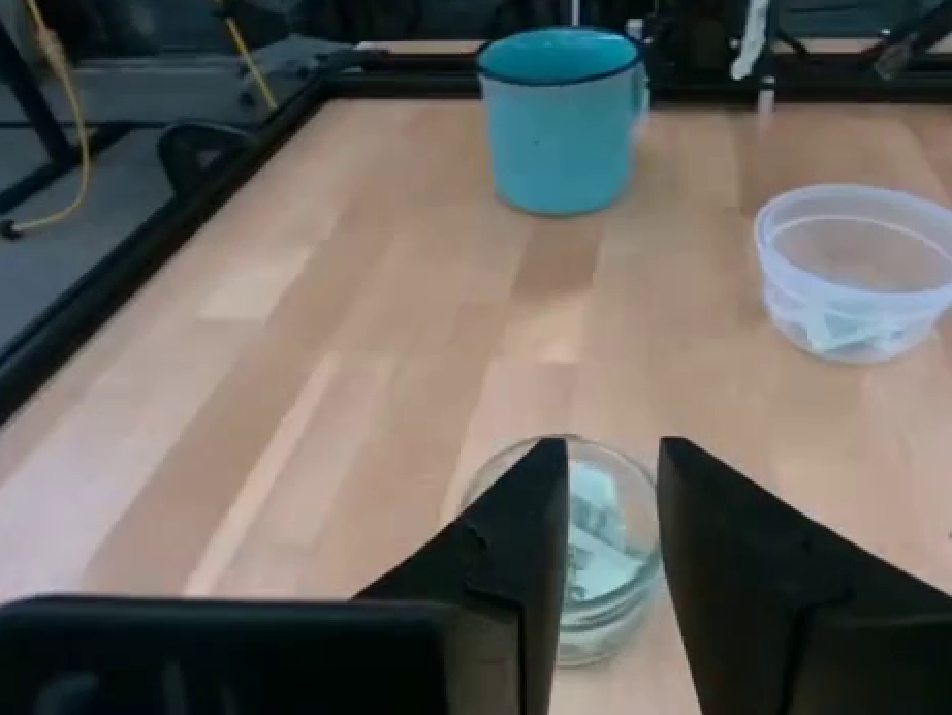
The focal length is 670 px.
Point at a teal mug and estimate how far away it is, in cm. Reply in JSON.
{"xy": [556, 149], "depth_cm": 42.7}
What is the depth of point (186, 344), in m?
0.381
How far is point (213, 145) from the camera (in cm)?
53.3
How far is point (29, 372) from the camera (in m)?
0.354
